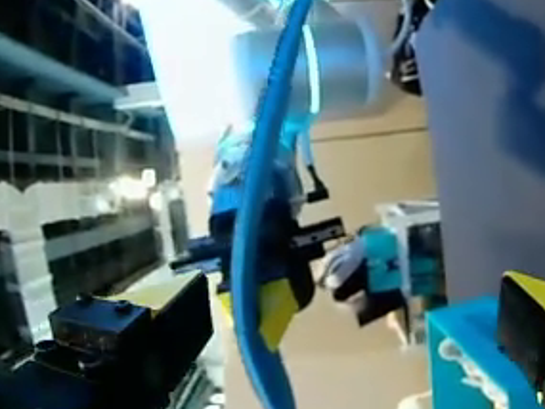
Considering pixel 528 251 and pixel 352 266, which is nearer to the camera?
pixel 528 251

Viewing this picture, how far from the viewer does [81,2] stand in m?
5.736

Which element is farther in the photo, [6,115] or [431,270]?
[6,115]

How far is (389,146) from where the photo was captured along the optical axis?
2.333 meters

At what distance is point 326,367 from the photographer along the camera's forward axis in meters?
2.618

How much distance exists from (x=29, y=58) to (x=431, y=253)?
5.384 metres

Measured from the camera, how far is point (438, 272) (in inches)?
77.21

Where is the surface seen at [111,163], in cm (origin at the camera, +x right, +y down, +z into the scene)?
(-316.2, -67.0, 748.0)

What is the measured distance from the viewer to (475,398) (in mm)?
711

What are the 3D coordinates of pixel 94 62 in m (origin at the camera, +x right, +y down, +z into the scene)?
(-3.205, -2.273, 6.288)

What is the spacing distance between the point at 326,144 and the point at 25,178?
5.056 meters

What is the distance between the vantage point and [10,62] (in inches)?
176.94

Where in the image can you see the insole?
[247, 266]

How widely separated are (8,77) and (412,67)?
5767 mm

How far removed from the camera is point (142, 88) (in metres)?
6.675

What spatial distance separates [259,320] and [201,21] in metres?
1.780

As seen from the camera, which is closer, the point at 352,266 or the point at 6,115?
the point at 352,266

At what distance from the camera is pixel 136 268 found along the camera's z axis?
795.0cm
